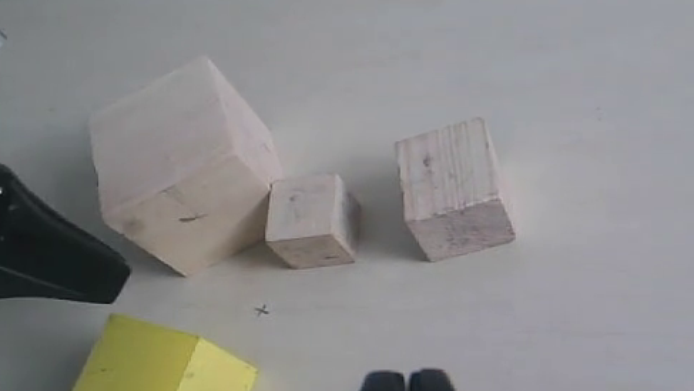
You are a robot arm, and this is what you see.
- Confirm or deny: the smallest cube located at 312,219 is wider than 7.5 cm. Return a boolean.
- false
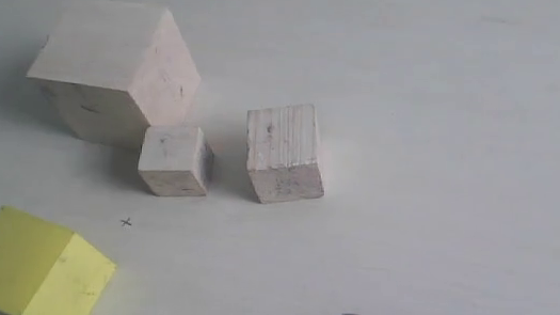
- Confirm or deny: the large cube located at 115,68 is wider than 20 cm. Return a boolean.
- false
